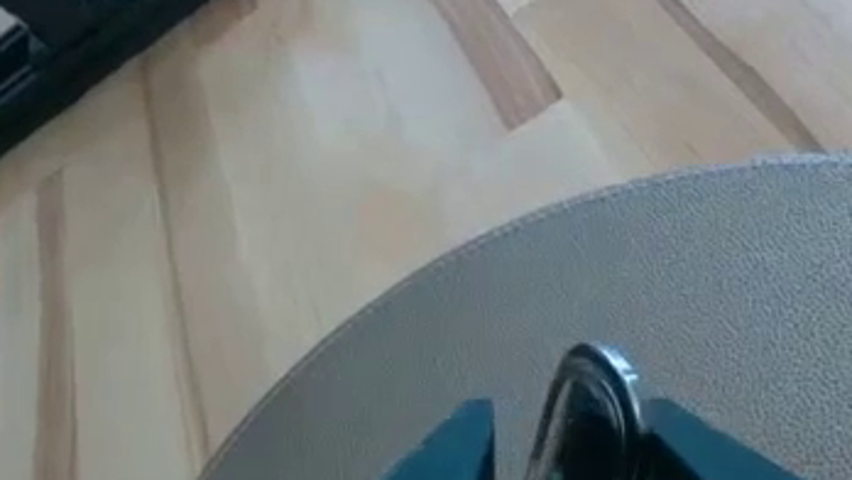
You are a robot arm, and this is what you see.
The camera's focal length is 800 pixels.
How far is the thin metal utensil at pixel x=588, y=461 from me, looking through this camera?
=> roughly 4.2 inches
